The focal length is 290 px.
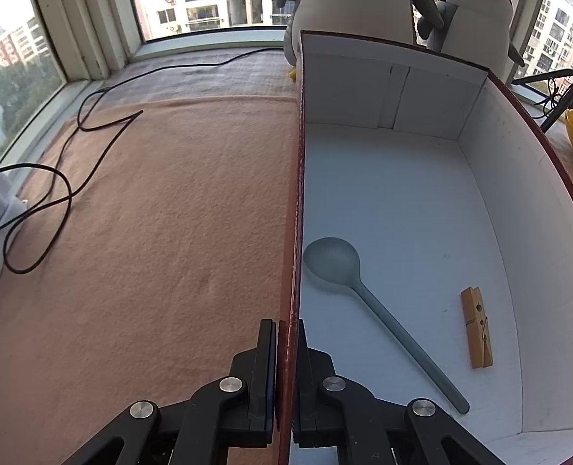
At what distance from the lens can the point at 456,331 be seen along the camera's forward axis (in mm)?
171

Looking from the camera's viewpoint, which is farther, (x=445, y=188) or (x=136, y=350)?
(x=445, y=188)

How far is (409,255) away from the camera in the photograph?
20.3 cm

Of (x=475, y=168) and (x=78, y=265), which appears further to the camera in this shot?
(x=475, y=168)

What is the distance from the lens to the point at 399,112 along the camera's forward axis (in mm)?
264

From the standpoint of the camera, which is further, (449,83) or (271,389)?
(449,83)

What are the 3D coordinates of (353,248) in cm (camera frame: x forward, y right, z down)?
(20.5, 4.9, 1.1)

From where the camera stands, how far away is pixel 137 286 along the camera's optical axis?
0.622 ft

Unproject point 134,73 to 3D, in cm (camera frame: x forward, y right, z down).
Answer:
(38.6, -25.2, -27.4)

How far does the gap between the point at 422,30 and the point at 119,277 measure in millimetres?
462

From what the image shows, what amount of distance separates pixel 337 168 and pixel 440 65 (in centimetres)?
14.7

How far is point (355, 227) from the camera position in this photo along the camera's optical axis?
215 mm

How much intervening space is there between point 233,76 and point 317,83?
16.4 cm

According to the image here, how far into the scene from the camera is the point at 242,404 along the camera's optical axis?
0.070 metres

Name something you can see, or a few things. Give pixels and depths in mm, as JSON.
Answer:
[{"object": "box", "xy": [498, 232], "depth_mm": 209}]

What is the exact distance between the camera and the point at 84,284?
189 millimetres

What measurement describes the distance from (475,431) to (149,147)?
0.382m

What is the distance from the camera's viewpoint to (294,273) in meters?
0.089
